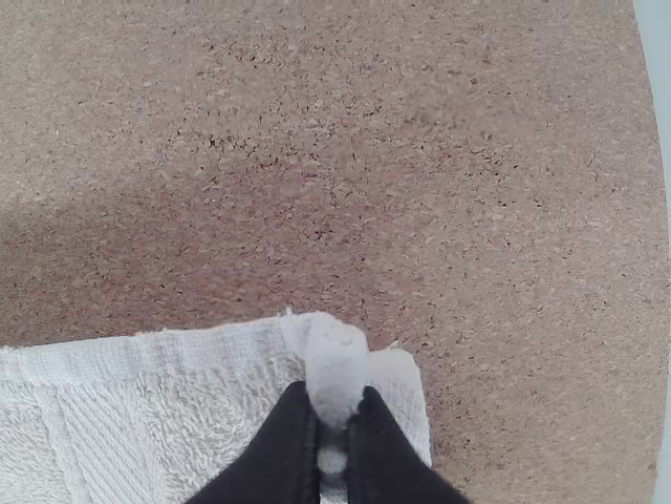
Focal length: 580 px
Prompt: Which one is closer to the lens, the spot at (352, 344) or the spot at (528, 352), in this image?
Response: The spot at (352, 344)

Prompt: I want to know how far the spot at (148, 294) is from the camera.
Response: Around 13.9 centimetres

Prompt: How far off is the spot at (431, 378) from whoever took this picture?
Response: Around 14.3 centimetres

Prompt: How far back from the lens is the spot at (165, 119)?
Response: Around 14.0 centimetres

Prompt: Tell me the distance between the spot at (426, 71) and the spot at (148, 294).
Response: Around 9.2 centimetres

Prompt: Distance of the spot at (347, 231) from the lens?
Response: Around 14.2 centimetres

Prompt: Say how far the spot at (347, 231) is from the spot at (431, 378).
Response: Around 4.2 centimetres

